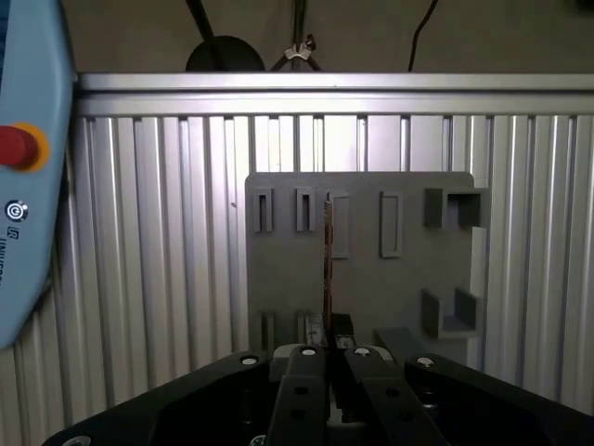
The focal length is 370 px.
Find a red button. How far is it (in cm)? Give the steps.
Position in the image: (19, 150)
Opposite edges: (19, 128), (19, 167)
Span in the image = 167 − 128 = 39 px
Actual span ≈ 2.8 cm
Distance from the camera = focal length × actual span ÷ span in the image = 370 × 2.8 ÷ 39 = 26.6 cm
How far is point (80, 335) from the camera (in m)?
0.334
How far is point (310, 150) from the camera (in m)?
0.328
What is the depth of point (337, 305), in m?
0.330
